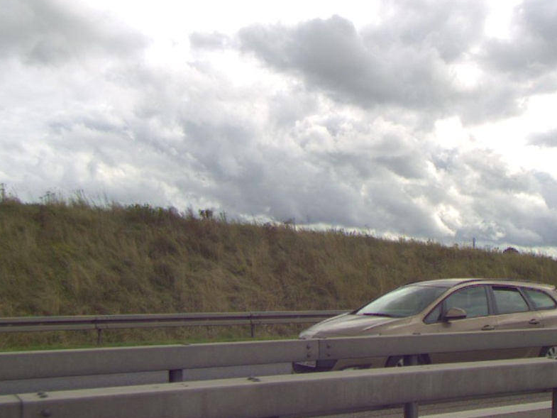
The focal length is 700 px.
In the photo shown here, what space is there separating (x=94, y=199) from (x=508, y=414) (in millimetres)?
27083

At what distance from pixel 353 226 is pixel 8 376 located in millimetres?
36099

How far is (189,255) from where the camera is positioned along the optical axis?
1209 inches

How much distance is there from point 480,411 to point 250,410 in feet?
16.4

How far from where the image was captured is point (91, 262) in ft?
88.7

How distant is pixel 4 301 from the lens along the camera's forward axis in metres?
23.7

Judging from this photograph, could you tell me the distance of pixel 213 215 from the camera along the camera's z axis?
1388 inches

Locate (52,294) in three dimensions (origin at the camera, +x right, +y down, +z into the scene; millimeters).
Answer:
(-7952, 2934, 24718)

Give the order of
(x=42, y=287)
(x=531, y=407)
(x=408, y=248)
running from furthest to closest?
1. (x=408, y=248)
2. (x=42, y=287)
3. (x=531, y=407)

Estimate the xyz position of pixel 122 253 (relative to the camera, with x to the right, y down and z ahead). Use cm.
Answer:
(-641, 175, 2891)

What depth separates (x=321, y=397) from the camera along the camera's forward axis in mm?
3160

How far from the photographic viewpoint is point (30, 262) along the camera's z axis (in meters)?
26.1

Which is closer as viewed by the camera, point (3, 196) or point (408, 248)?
point (3, 196)

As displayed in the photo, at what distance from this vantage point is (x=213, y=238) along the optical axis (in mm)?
32060

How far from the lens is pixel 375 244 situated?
127 feet

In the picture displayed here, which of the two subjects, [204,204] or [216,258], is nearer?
[216,258]

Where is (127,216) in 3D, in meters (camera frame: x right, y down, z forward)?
(-6.85, 0.34, 32.04)

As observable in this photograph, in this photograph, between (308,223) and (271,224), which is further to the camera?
(308,223)

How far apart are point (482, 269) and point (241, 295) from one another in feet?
59.7

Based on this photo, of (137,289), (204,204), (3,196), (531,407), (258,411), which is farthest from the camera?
(204,204)

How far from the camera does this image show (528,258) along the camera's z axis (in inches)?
1804

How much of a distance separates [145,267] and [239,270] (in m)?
4.56

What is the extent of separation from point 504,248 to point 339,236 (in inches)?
577
